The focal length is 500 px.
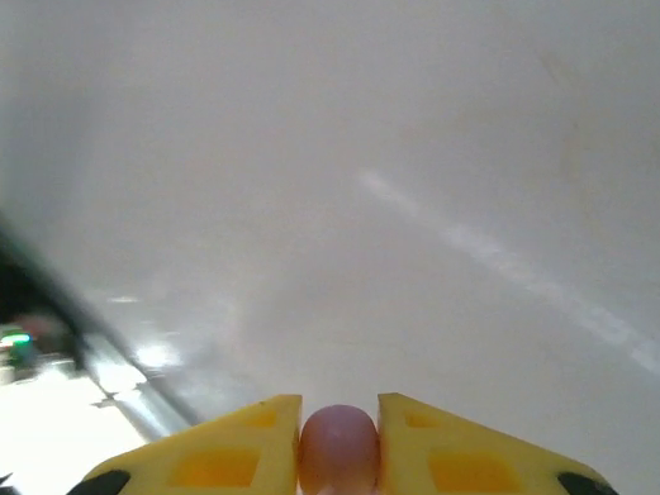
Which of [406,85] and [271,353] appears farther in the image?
[271,353]

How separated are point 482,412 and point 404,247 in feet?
0.21

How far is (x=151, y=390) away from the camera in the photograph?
1.080 ft

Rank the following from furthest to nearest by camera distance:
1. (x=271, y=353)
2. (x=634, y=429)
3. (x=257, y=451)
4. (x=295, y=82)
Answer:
(x=271, y=353), (x=295, y=82), (x=634, y=429), (x=257, y=451)

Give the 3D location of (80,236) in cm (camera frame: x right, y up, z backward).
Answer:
(-15.7, 0.7, -31.2)

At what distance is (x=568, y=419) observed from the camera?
15.1 cm

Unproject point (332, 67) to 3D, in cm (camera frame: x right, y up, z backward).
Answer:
(0.1, 5.8, -15.8)

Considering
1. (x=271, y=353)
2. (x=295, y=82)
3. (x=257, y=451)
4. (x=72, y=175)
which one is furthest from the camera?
(x=72, y=175)

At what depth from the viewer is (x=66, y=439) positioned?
49.5 cm

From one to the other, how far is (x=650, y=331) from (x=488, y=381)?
0.05 metres

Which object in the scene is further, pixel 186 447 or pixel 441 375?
pixel 441 375

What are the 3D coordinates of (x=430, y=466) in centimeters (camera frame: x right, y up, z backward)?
(1.3, -2.9, -6.7)

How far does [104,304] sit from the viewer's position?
32.7 centimetres

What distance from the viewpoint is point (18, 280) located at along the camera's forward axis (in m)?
0.39

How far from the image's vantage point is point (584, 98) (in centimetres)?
11.9

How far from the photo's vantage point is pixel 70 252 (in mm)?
331

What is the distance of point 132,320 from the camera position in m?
0.31

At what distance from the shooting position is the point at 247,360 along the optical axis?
0.25 meters

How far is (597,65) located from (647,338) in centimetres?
7.1

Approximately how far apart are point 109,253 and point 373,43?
8.56 inches

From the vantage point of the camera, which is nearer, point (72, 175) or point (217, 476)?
point (217, 476)

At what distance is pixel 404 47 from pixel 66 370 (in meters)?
0.38

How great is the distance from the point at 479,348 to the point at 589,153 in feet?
0.23
